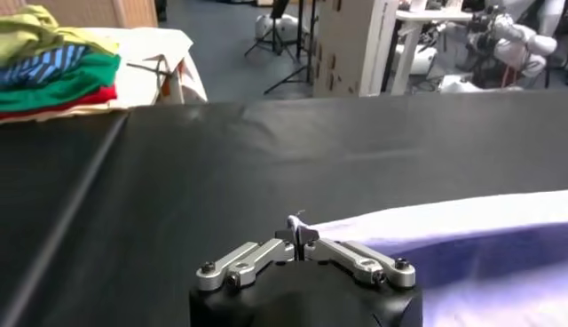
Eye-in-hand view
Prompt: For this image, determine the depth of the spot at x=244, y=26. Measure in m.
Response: About 4.165 m

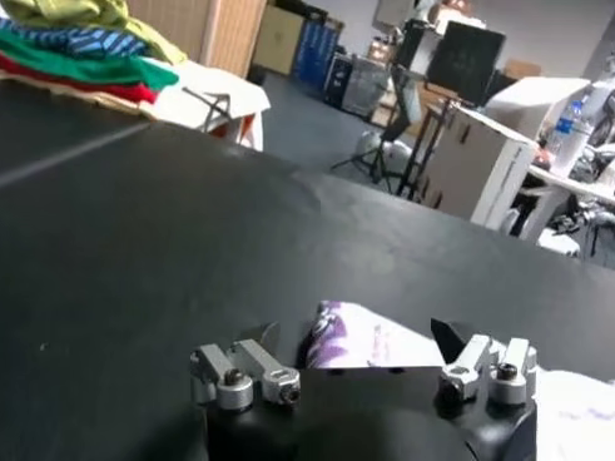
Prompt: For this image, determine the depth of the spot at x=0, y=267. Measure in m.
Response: About 0.274 m

